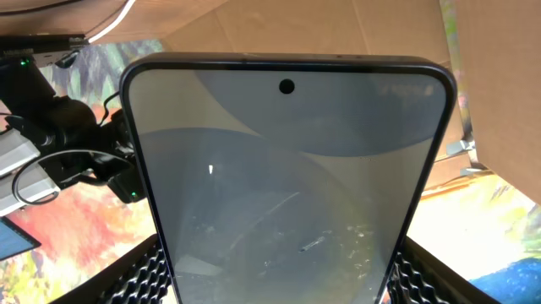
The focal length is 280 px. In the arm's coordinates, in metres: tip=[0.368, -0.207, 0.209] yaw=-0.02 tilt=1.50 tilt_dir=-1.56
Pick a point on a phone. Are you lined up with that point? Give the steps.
Phone: at (286, 140)
Where the gripper would land if lowered straight down: (268, 249)
Gap right in the picture: about 0.023 m
Gap up in the picture: about 0.010 m
Picture right, in the arm's axes = (cos(yaw), sin(yaw)) = (cos(-0.02), sin(-0.02)) = (1.000, -0.020)
Picture up, in the arm's axes = (-sin(yaw), cos(yaw)) = (0.020, 1.000)
Move = gap right * picture right + gap up * picture up = 0.023 * (1.000, -0.020) + 0.010 * (0.020, 1.000) = (0.023, 0.010) m
New position = tip + move = (0.368, -0.207) + (0.023, 0.010) = (0.391, -0.197) m
Distance to move = sqrt(0.023^2 + 0.010^2) = 0.025 m
Lined up (within 0.02 m)? 0.025 >= 0.02, so no
